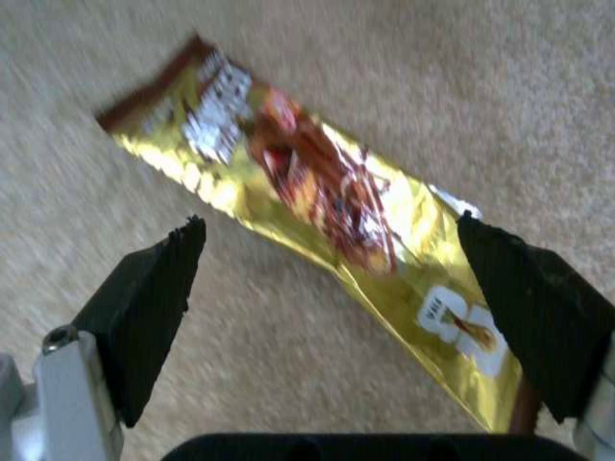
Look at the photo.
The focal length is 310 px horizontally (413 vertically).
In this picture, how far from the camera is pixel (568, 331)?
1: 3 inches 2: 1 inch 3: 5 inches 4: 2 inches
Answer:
1
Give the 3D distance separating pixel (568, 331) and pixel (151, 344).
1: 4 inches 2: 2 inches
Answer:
1
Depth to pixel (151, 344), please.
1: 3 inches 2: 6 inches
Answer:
1
